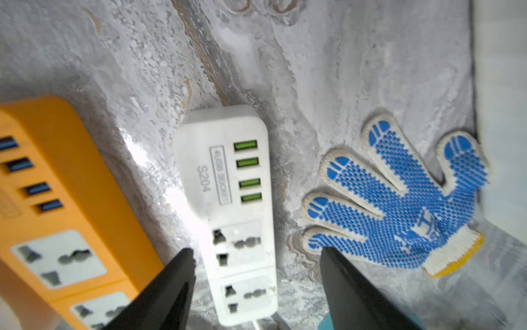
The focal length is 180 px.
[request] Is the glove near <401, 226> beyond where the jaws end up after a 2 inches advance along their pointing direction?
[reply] yes
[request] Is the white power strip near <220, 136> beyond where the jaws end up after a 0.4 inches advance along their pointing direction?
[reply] yes
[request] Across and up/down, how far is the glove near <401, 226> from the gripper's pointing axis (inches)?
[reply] 5.4 inches to the right, 1.9 inches down
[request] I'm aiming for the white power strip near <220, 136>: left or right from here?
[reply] left
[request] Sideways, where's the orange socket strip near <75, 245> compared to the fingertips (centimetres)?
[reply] 10.1 centimetres to the left
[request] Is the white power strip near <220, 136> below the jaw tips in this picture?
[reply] no
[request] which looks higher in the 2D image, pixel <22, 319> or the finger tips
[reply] the finger tips
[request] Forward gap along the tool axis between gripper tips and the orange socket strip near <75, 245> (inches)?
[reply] 0.3 inches
